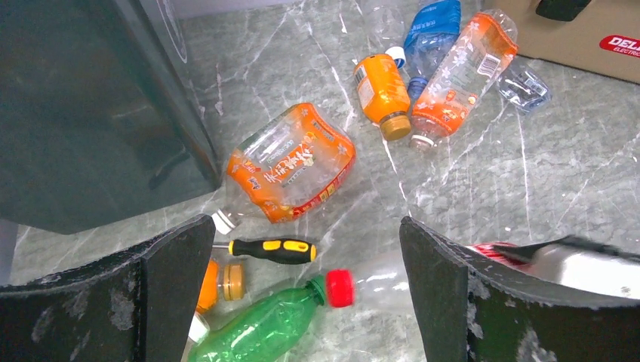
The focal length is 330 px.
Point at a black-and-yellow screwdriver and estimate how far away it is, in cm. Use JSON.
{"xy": [281, 250], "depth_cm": 37.3}
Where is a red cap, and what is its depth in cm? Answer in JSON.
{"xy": [340, 288], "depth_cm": 27.3}
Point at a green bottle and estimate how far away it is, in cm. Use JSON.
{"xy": [263, 332], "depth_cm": 32.3}
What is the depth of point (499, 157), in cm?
45.7
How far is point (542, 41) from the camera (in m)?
0.488
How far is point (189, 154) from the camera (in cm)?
33.3
